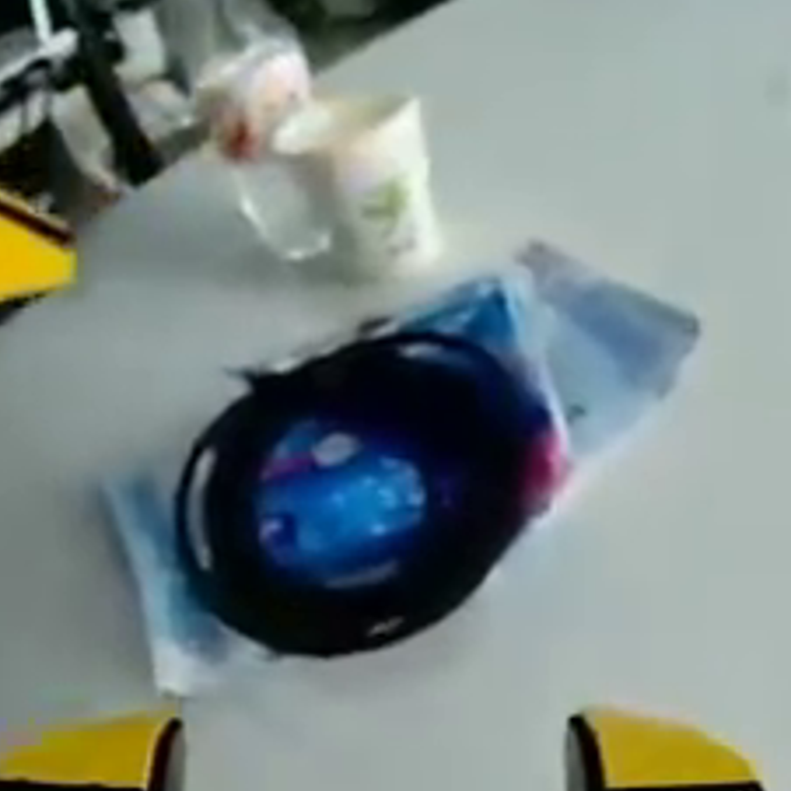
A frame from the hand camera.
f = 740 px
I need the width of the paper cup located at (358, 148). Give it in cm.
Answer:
5.6
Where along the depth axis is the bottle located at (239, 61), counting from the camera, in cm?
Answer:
33.9
